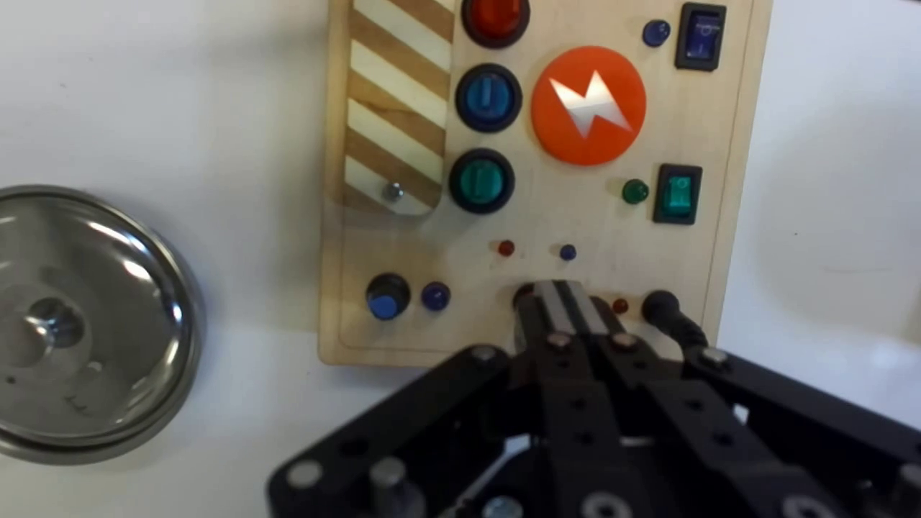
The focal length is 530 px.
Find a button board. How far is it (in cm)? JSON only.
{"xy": [543, 193], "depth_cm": 18.6}
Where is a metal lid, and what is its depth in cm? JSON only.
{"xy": [100, 274], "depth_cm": 17.7}
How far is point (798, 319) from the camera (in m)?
0.234
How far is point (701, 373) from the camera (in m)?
0.118
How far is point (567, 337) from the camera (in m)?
0.130
